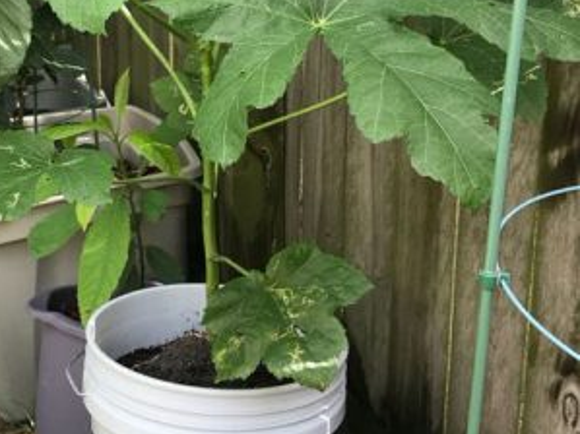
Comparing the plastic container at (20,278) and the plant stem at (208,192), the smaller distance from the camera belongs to the plant stem.
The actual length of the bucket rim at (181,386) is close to 30cm.
